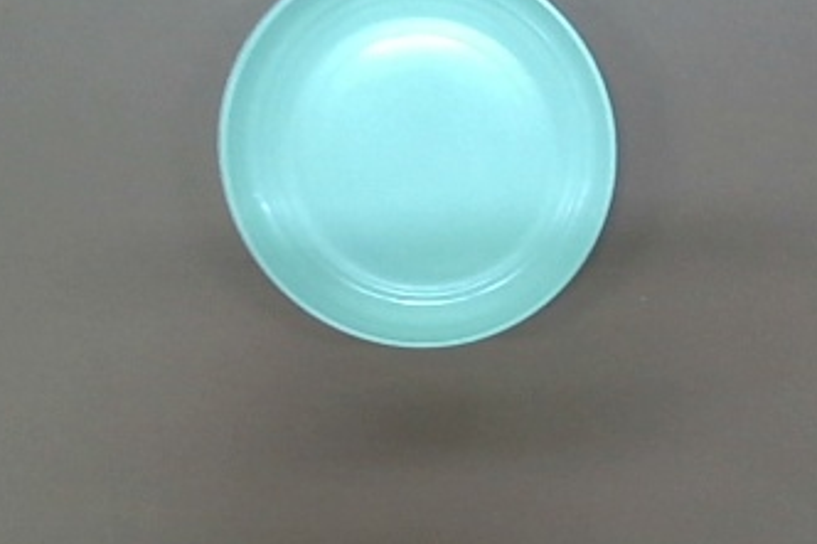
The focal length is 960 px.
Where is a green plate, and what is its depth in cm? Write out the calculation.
Pixel: (422, 151)
Edge pixels: (220, 148), (616, 148)
Span in pixels = 616 - 220 = 396 px
Physical span ~ 19.7 cm
Distance = focal length * physical span / span in pixels = 960 * 19.7 / 396 = 47.8 cm
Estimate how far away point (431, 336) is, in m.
0.51
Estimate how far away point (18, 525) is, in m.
0.56
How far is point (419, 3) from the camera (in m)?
0.47
